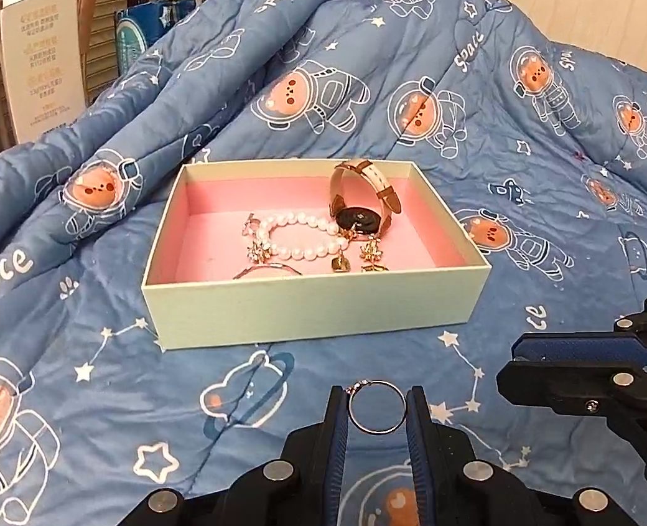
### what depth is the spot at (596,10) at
33.5 in

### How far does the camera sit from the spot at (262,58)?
14.1 in

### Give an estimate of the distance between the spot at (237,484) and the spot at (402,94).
15.7 in

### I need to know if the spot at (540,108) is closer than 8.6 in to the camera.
no

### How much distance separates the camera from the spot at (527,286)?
10.6 in

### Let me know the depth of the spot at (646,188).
17.0 in

